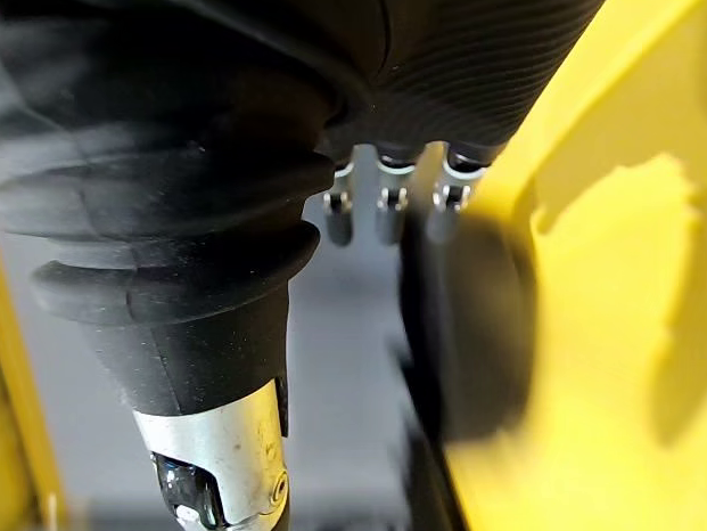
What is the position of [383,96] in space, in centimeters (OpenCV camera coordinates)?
(0.7, -3.8, 8.0)

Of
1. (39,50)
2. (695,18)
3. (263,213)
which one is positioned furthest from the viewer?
(695,18)

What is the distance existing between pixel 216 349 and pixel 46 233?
3.5cm

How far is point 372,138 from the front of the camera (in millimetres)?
105

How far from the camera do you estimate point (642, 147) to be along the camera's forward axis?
16.3 centimetres

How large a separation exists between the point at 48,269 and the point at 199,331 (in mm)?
28

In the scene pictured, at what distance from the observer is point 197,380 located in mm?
72

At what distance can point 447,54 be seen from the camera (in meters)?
0.070

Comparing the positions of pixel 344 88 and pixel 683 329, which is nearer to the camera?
pixel 344 88

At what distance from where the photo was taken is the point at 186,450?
7.9 cm

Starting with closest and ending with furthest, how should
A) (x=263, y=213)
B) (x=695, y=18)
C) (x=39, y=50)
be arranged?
(x=39, y=50) → (x=263, y=213) → (x=695, y=18)

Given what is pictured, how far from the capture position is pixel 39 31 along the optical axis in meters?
0.035

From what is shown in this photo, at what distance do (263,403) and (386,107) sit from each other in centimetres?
8.1

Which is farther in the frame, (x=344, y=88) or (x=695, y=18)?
(x=695, y=18)

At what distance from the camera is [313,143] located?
0.067 metres

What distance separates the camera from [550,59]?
0.080m

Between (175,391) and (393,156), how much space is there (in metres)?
0.113

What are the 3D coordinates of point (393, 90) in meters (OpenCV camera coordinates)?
(0.009, -0.039, 0.079)

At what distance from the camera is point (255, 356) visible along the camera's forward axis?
0.255ft

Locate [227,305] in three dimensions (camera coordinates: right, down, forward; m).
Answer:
(-0.023, 0.007, 0.061)

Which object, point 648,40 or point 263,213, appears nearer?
point 263,213

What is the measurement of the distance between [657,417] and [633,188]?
0.111 metres
